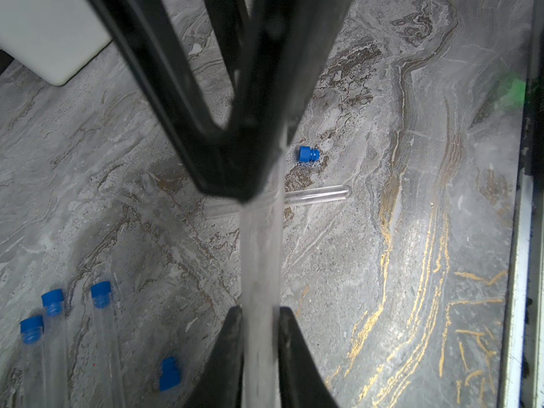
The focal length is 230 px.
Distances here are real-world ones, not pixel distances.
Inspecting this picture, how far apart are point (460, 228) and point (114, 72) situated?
0.463 metres

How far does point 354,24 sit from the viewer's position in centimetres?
29.3

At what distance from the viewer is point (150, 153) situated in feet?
0.894

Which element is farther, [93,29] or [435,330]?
[93,29]

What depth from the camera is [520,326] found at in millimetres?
191

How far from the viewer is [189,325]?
8.47 inches

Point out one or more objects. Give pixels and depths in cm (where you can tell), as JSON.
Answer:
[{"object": "test tube", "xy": [260, 254]}, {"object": "marble", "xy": [402, 282], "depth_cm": 20.7}]

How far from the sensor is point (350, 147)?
24.7 centimetres

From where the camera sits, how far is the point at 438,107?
25.0cm

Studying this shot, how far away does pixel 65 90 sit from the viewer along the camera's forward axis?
1.056 ft

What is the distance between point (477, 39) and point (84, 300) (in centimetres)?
51.5

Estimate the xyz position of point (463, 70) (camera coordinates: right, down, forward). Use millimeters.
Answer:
(217, -142, 258)

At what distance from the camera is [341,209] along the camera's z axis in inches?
9.04

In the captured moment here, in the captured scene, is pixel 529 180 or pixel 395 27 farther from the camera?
pixel 395 27

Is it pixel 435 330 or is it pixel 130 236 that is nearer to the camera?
pixel 435 330

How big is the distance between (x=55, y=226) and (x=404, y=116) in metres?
0.413

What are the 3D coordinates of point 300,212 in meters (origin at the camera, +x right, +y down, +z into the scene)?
(0.029, 0.007, 0.233)

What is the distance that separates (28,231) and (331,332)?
13.75 inches
